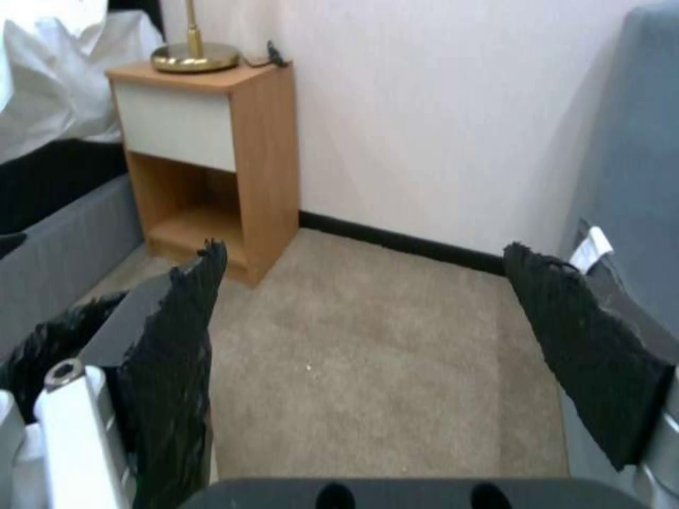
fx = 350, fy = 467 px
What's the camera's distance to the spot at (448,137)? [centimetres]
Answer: The depth is 99.5 cm.
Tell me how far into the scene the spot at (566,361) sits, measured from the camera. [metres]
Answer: About 0.095 m.
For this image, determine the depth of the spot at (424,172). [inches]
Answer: Roughly 41.4 in.
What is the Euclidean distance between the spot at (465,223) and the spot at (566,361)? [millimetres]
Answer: Estimated: 1022 mm.
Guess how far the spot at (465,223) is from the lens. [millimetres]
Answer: It's about 1060 mm away.
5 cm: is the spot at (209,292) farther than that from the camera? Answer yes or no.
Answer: yes
